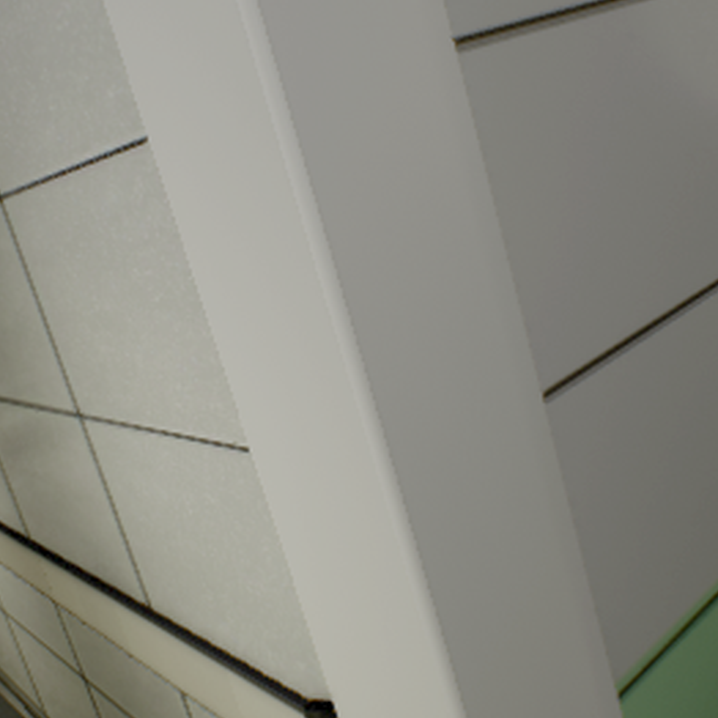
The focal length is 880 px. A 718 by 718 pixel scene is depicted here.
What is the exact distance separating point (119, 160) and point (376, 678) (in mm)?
845

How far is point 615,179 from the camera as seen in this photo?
138cm

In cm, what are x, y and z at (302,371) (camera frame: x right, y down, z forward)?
(-8, 1, 109)

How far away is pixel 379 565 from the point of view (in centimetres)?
113

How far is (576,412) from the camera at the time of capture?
1.33 meters

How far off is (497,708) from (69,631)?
6.10 ft

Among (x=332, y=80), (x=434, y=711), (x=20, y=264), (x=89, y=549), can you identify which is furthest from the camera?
(x=89, y=549)

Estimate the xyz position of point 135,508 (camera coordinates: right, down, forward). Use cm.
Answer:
(-48, 31, 181)

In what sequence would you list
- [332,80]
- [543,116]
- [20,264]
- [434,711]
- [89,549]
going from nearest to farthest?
[332,80] → [434,711] → [543,116] → [20,264] → [89,549]

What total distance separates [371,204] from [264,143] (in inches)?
5.6

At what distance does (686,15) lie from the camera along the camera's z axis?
1.49 m

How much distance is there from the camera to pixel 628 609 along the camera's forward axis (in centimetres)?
142

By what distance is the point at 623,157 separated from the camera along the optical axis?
1.39 metres

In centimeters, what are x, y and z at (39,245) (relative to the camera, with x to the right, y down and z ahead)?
(-63, -22, 166)

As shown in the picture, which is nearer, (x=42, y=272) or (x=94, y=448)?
(x=42, y=272)

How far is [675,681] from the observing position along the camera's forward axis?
151 cm

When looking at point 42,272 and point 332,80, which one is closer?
point 332,80

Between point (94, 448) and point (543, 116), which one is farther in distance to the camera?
point (94, 448)

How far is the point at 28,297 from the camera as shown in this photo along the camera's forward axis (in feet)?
5.97

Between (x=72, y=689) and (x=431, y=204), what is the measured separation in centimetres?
250

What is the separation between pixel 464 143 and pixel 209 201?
33 cm

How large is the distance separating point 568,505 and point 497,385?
0.23m

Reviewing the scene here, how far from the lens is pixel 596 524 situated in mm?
1362
